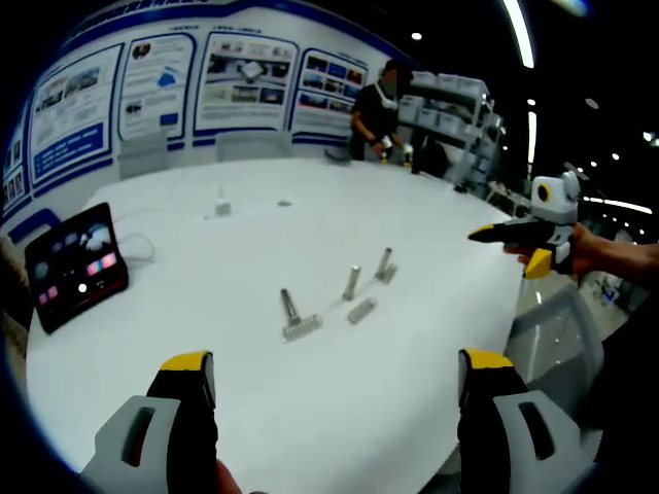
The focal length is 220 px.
Depth-wise, of the surface at [203, 122] and the spring located at [361, 310], the nearer is the spring located at [361, 310].
Looking at the surface at [303, 140] and the surface at [310, 308], the one further back is the surface at [303, 140].
Between the surface at [461, 226] and the surface at [428, 259], the nearer to the camera turns out to be the surface at [428, 259].
The z-distance from the camera to the surface at [196, 103] is 1300mm.
In this image, the depth of the surface at [269, 227] is roughly 450mm.
The spring located at [361, 310] and the surface at [428, 259] sit about 250mm from each other.
